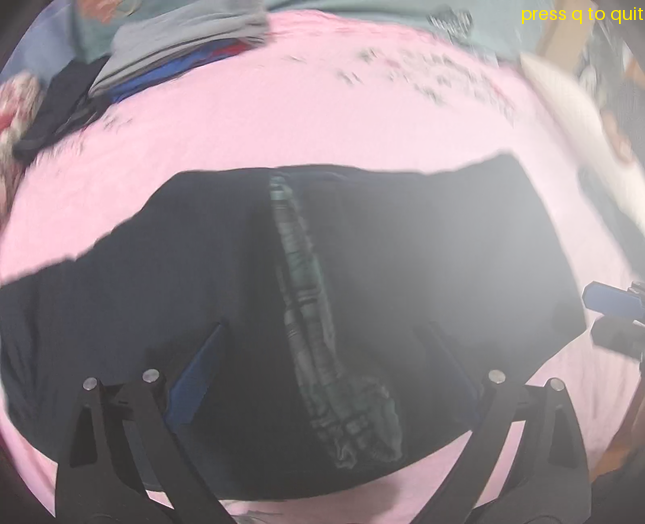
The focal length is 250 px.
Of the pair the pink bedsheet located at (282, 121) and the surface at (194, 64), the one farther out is the surface at (194, 64).
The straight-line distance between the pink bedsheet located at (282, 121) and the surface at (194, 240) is 0.138m.
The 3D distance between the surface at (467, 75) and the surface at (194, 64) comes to 0.451m.
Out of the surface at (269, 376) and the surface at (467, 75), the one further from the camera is the surface at (467, 75).
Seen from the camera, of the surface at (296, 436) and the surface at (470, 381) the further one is the surface at (296, 436).
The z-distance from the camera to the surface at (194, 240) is 0.108m.
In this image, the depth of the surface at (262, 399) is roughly 0.090m.
